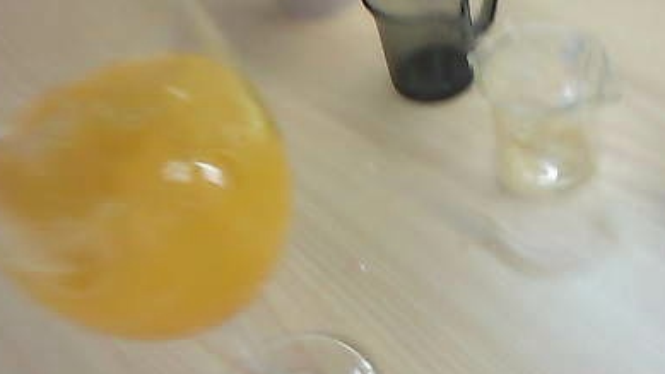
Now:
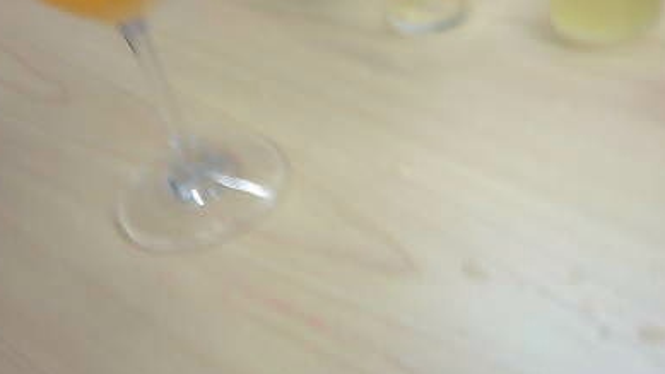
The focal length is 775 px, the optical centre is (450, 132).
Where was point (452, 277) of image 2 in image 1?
out of view
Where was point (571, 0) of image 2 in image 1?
out of view
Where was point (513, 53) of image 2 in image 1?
[643, 249]
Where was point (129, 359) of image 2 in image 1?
out of view
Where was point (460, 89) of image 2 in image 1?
[580, 302]
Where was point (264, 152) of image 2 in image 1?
[357, 373]
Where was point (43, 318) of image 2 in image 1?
out of view
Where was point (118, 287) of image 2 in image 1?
out of view
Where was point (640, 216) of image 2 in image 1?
out of view
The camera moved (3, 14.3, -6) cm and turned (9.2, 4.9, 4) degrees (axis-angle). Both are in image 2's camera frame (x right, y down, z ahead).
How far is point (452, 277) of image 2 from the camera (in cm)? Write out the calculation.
In image 1: out of view, so can't triangulate
Depth by eye ≈ 28.7 cm
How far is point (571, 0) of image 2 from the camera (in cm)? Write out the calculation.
In image 1: out of view, so can't triangulate
Depth by eye ≈ 39.9 cm
